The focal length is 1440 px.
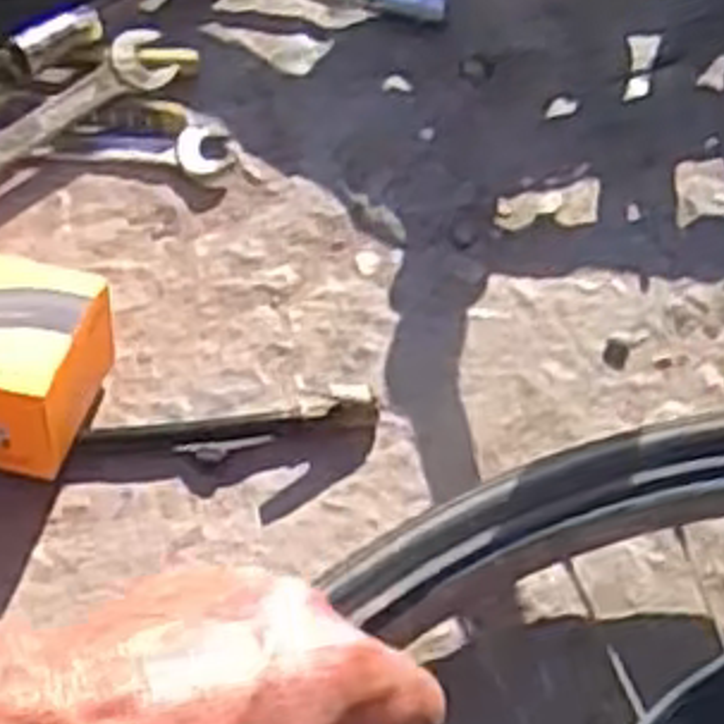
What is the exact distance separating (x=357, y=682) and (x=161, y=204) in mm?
361

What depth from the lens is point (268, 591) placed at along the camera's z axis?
41.9cm

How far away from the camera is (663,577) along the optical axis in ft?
1.953

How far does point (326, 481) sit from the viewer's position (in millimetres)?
618

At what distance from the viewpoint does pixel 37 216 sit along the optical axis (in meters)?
0.699

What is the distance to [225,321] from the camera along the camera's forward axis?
668 millimetres

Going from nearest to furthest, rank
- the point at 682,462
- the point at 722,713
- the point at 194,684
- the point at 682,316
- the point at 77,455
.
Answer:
the point at 194,684 → the point at 722,713 → the point at 682,462 → the point at 77,455 → the point at 682,316

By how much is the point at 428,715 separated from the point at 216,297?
0.976 feet

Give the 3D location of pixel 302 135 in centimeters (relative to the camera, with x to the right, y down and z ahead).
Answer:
(-3.1, -11.8, 74.4)

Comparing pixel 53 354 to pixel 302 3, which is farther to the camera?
pixel 302 3

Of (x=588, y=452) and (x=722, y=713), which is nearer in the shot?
(x=722, y=713)

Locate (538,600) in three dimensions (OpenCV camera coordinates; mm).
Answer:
(72, 97, 588)

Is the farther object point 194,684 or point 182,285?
point 182,285

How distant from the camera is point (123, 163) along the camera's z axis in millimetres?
722

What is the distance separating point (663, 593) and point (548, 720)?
0.079m

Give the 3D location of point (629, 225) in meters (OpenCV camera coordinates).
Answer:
(0.133, -0.068, 0.713)

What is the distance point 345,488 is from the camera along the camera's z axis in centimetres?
61.8

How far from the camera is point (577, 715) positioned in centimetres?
55.2

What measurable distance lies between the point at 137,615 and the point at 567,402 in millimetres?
286

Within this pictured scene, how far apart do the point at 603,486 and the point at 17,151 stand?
34.5cm

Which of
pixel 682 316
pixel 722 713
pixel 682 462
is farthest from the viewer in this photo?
pixel 682 316

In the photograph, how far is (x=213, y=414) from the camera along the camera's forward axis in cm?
64.3

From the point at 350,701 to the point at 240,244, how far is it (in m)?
0.335
